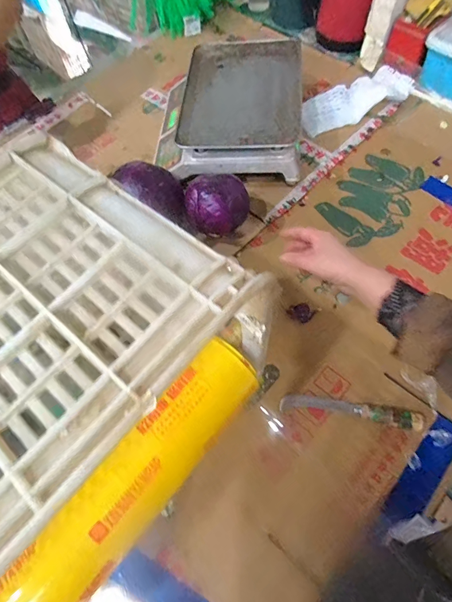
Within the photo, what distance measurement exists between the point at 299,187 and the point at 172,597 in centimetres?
73.1

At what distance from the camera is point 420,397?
0.562 m

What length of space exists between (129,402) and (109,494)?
0.210 metres

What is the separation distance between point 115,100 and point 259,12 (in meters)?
0.513

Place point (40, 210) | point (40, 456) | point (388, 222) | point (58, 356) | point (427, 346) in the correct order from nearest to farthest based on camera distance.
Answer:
point (40, 456), point (58, 356), point (40, 210), point (427, 346), point (388, 222)

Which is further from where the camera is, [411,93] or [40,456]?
[411,93]

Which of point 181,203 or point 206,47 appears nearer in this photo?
point 181,203

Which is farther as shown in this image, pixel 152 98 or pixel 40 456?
pixel 152 98

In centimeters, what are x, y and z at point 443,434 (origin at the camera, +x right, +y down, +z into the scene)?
(32.4, 19.9, 53.4)

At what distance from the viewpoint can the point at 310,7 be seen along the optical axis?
945mm

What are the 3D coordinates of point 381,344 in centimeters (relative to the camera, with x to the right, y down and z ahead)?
(26.4, 7.3, 60.7)

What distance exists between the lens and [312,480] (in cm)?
51.7

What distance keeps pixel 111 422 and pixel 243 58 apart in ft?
2.814

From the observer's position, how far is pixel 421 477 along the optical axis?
50.6cm

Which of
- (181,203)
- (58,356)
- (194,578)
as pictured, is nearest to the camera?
(58,356)

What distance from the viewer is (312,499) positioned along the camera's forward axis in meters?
0.506

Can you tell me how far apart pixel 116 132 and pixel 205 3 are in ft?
1.498

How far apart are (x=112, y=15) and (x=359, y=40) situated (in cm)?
80.3

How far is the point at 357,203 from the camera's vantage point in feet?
2.453

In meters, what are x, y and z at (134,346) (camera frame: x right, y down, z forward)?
(-0.066, 0.033, 0.259)

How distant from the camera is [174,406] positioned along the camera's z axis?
0.412 meters

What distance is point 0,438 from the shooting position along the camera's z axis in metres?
0.243

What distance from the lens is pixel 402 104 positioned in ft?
2.862
